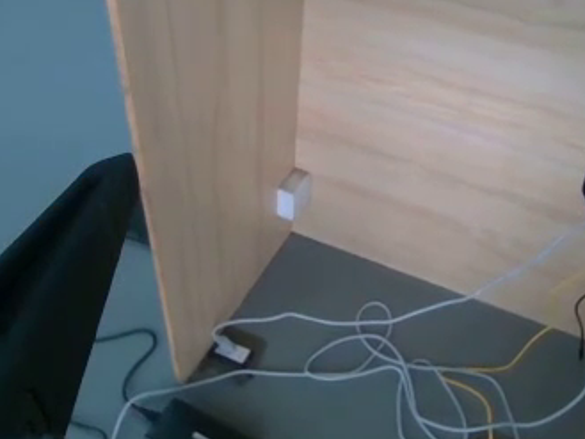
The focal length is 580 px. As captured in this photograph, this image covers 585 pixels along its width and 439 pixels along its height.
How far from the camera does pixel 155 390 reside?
1175mm

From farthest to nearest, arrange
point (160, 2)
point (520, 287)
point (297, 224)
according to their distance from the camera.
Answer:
point (297, 224)
point (520, 287)
point (160, 2)

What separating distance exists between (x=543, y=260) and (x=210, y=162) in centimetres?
69.8

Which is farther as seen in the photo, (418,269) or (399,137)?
(418,269)

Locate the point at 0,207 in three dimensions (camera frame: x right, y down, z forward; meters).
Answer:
(-0.734, -0.034, 1.513)

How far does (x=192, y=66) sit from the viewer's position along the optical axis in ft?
2.543

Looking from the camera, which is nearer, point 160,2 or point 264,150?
point 160,2

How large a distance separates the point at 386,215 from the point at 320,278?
0.698ft

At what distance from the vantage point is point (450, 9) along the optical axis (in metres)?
0.908

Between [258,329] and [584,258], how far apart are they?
67.5 cm

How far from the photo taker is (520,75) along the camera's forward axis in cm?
92.8

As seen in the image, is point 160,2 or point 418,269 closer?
point 160,2

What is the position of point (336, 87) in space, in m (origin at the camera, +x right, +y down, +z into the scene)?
(0.086, -0.252, 1.102)

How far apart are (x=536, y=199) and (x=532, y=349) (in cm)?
34.0

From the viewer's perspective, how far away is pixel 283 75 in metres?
1.052

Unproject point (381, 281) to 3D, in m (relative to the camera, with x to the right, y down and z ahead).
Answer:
(0.204, 0.139, 1.327)

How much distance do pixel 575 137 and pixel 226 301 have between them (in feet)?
2.397

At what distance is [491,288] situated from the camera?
1269 mm

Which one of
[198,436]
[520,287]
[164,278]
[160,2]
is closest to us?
[160,2]

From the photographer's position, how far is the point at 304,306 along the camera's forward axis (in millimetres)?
1299

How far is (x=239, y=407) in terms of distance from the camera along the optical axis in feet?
3.784

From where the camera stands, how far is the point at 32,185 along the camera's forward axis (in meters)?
1.543

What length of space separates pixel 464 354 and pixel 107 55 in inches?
54.20
